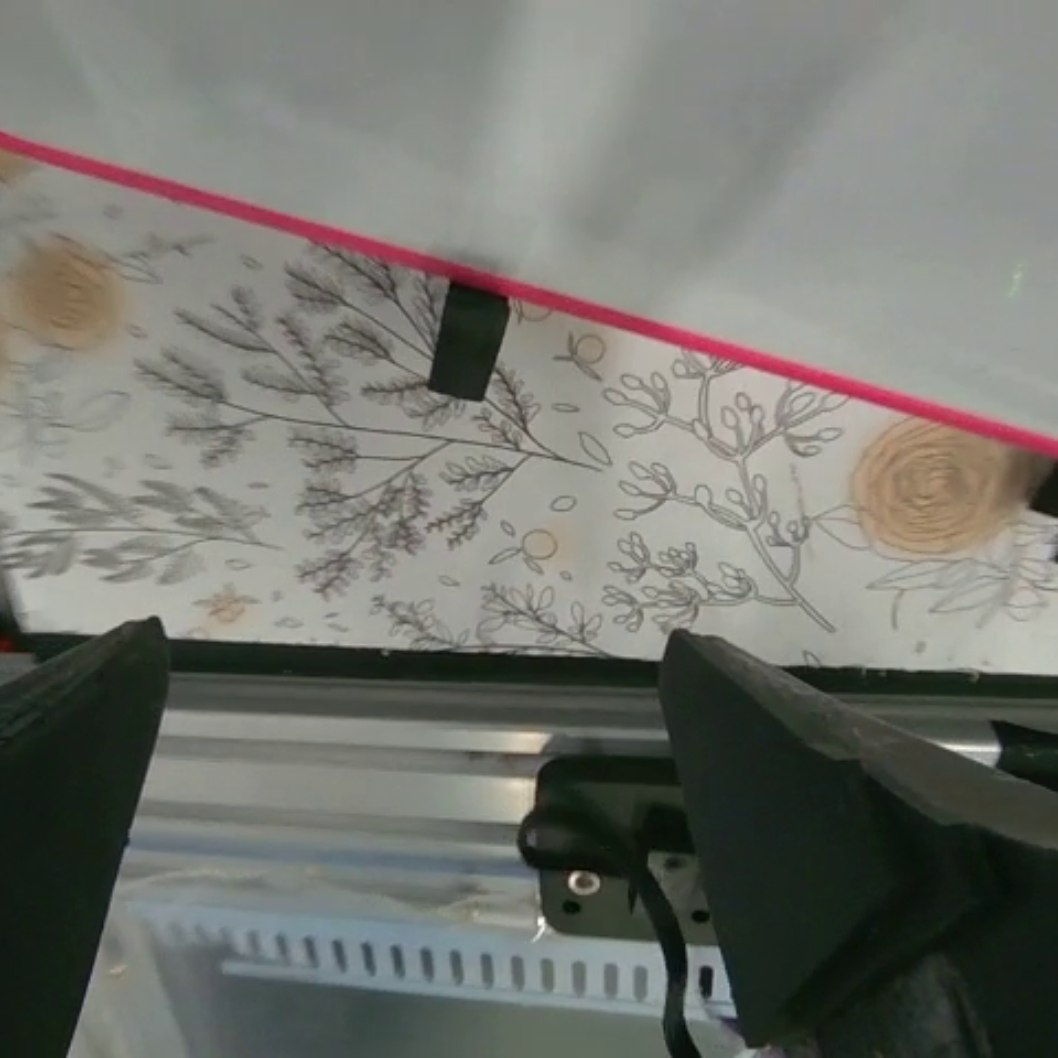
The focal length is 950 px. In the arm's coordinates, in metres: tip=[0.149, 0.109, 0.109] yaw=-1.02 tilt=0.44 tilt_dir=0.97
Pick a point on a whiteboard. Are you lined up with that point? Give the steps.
Whiteboard: at (973, 208)
Going straight down, the gripper lands at: (490, 429)
Offset right in the image ≈ 0.099 m
Offset up in the image ≈ 0.058 m
Image right, in the arm's axes = (cos(yaw), sin(yaw)) = (cos(-1.02), sin(-1.02)) = (0.523, -0.852)
Image up, in the arm's axes = (-sin(yaw), cos(yaw)) = (0.852, 0.523)
Move = offset right × image right + offset up × image up = 0.099 × (0.523, -0.852) + 0.058 × (0.852, 0.523) = (0.101, -0.054) m
Target = tip + move = (0.149, 0.109) + (0.101, -0.054) = (0.250, 0.055) m
Distance to move = √(0.101² + (-0.054)²) = 0.115 m
Lined up (within 0.02 m)? 0.115 ≥ 0.02, so no
